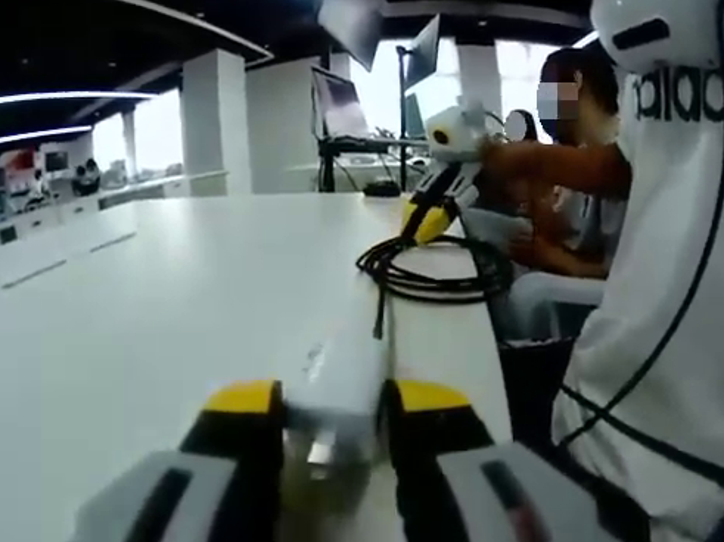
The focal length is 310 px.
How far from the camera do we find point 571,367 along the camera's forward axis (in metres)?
0.286

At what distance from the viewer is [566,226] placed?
27.16 inches

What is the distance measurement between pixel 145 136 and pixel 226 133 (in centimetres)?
226.9

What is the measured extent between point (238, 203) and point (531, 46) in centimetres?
522.2

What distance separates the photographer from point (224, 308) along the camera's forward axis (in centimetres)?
23.6

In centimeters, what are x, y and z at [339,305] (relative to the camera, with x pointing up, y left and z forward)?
(-2.7, 1.7, 24.2)

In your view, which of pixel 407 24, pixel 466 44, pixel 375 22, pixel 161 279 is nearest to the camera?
pixel 161 279

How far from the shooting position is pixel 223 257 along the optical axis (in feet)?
1.161

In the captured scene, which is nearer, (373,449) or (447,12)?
(373,449)

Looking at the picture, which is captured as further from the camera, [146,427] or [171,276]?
[171,276]

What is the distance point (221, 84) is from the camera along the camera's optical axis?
351.9 centimetres

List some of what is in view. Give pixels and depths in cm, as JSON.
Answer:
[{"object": "white bench", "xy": [118, 329], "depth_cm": 18.9}, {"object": "white charger adapter", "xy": [348, 377], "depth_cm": 10.9}]

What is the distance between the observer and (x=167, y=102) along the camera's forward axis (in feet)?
13.592

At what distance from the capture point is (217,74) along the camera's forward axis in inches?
133.86

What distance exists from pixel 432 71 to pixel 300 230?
51.33 inches

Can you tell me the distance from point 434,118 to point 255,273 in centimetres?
28.9

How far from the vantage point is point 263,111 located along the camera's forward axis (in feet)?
15.368

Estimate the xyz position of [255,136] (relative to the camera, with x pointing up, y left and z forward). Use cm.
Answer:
(236.8, 185.6, 487.0)
